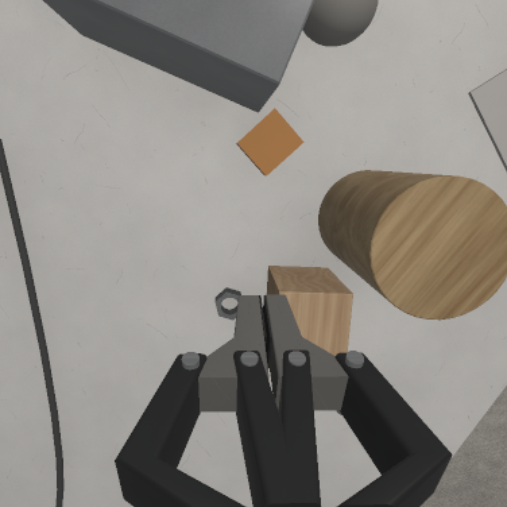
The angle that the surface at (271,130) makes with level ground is 0°.
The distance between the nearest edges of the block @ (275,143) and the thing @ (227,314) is 7.3 cm.
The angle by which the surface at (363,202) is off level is 90°.
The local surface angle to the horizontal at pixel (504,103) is 0°.
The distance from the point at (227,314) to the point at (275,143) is 10.5 cm.
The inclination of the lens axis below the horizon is 75°.
